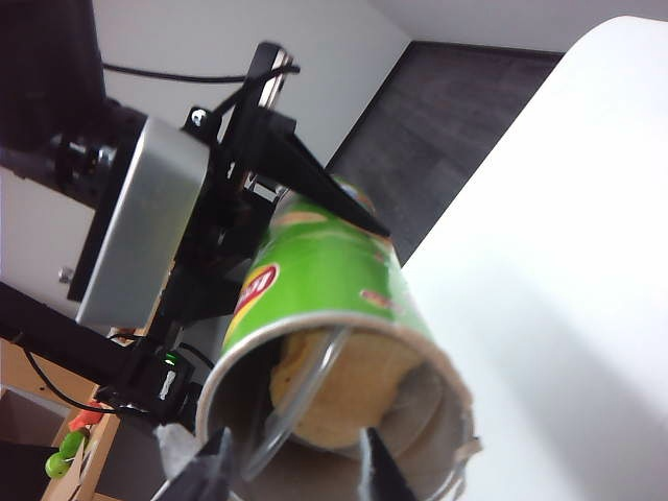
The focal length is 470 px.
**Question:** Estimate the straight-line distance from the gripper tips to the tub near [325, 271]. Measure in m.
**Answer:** 0.062

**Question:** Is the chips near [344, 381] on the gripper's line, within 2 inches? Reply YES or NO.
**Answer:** YES

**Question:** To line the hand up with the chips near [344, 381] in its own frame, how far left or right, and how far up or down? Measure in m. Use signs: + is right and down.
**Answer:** [0.010, 0.029]

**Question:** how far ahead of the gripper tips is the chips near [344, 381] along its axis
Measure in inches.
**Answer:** 1.6

